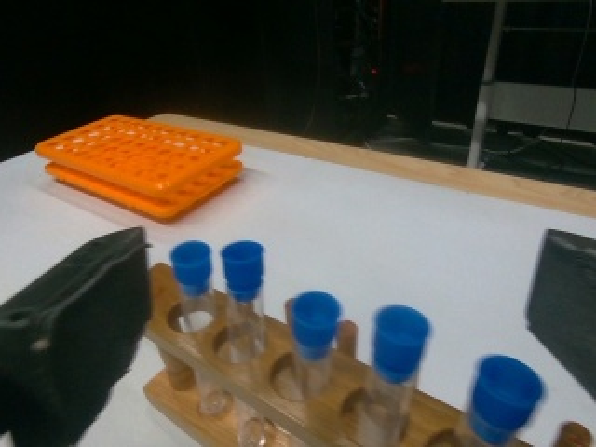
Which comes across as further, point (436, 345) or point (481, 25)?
point (481, 25)

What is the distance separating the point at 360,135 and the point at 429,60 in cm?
53.0

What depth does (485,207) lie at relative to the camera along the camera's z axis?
0.393m

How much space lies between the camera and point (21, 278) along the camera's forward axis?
35.1cm

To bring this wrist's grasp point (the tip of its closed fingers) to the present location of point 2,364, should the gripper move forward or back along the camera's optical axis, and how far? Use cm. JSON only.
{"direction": "back", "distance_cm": 5.7}

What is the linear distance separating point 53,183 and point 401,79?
184.9 centimetres

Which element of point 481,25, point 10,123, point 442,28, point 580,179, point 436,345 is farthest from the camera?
point 481,25

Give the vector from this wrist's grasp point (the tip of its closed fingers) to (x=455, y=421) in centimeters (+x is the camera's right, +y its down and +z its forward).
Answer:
(4.3, 5.9, 2.0)

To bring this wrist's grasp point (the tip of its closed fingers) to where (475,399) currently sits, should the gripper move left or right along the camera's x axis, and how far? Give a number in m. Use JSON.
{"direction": "right", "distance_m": 0.039}

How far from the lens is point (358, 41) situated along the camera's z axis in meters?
2.028

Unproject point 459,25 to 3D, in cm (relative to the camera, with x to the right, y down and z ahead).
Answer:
(74.7, -92.0, 186.5)

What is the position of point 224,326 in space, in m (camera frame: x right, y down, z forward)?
(-0.032, 0.044, 0.174)

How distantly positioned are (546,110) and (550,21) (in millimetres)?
355

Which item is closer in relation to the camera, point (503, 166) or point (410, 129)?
point (503, 166)

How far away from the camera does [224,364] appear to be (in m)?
0.157

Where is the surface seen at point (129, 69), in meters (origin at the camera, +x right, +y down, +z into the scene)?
(-0.578, -0.528, 1.380)

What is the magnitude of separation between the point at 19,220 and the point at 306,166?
0.325 meters

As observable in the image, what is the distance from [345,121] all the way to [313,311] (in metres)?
1.894

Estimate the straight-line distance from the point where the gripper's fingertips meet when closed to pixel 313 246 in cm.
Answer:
24.9

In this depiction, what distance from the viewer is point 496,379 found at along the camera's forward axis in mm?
110

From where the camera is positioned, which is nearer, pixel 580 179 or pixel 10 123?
pixel 10 123

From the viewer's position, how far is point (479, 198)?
1.342 feet

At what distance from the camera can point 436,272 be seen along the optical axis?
1.050ft

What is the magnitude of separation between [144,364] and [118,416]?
0.118 ft

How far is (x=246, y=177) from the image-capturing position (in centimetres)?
48.3

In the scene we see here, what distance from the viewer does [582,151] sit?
184.1 centimetres

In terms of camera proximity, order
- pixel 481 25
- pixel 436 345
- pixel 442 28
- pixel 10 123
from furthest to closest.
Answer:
pixel 481 25
pixel 442 28
pixel 10 123
pixel 436 345
